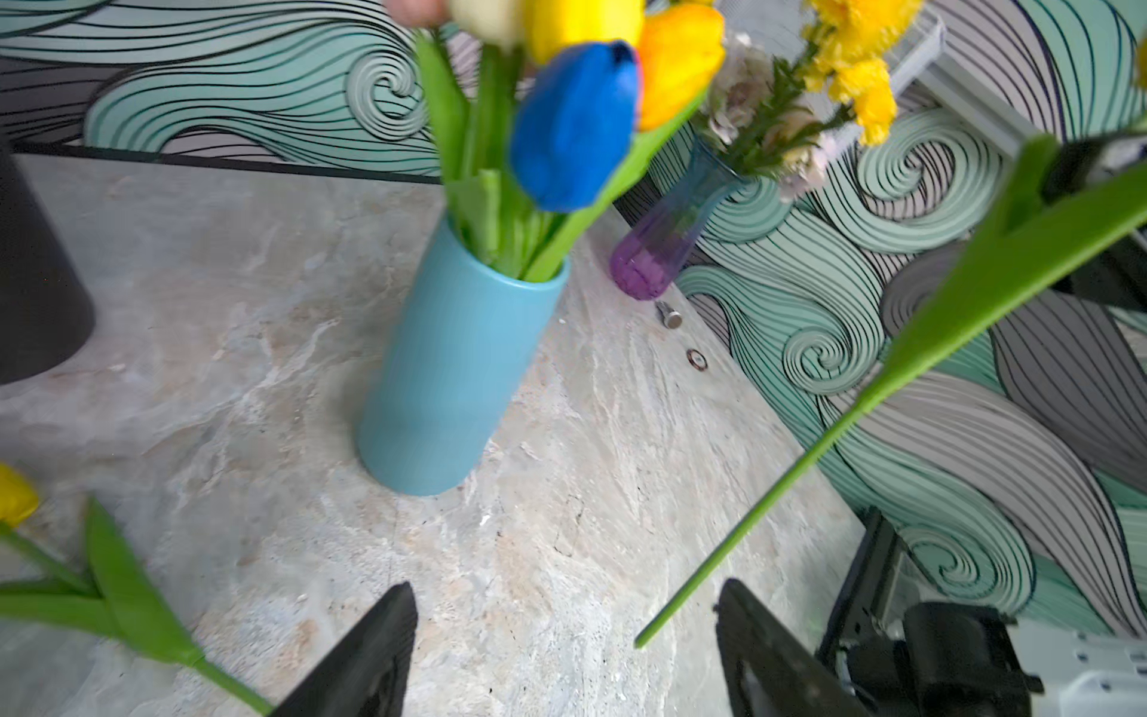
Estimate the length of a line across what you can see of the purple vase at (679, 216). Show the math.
True size: about 22.3 cm
Opposite edges: (621, 290), (722, 162)
Size in the image = sqrt((722 - 621)^2 + (290 - 162)^2) = 163 px
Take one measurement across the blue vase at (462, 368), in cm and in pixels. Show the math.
True size: about 8.0 cm
Opposite edges: (391, 340), (515, 389)
Size in the image = sqrt((515 - 391)^2 + (389 - 340)^2) = 133 px
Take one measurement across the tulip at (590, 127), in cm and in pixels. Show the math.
True size: about 3.3 cm
Opposite edges: (518, 112), (630, 136)
Size in the image = sqrt((630 - 518)^2 + (136 - 112)^2) = 115 px
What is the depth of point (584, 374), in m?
0.511
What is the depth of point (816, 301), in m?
0.669
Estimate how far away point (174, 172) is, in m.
0.391
